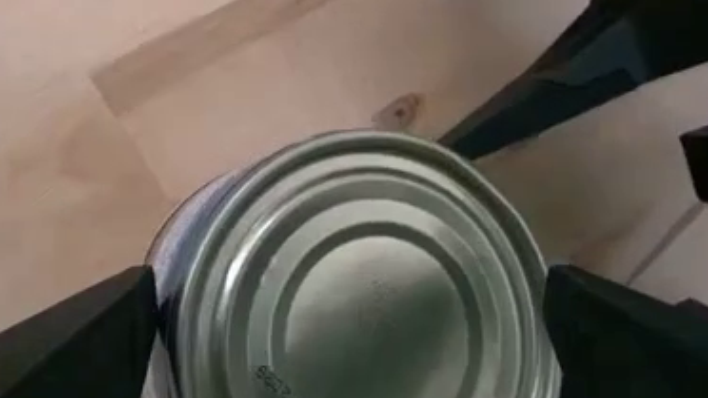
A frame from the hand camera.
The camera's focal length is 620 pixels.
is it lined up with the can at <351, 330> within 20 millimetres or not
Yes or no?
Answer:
yes
